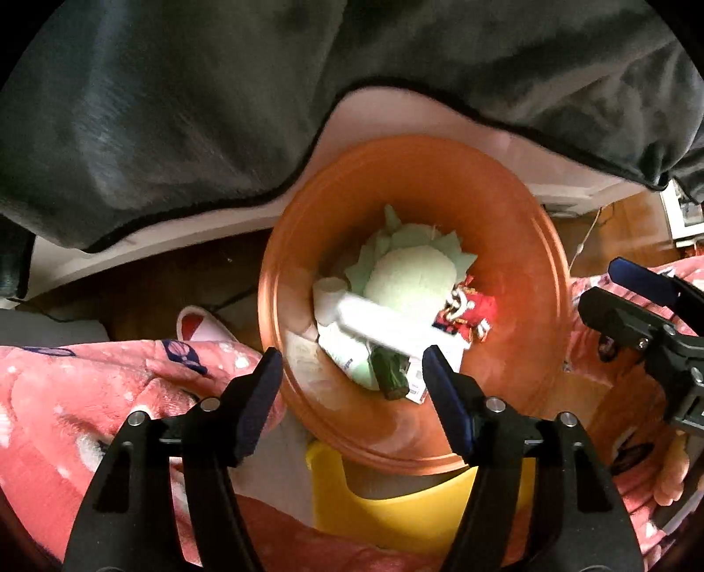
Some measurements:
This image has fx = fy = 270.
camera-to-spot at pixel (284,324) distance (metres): 0.166
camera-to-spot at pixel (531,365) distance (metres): 0.194
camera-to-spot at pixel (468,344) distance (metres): 0.261
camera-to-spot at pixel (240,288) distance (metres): 0.418
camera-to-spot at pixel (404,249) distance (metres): 0.256
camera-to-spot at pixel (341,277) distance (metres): 0.285
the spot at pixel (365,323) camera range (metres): 0.239
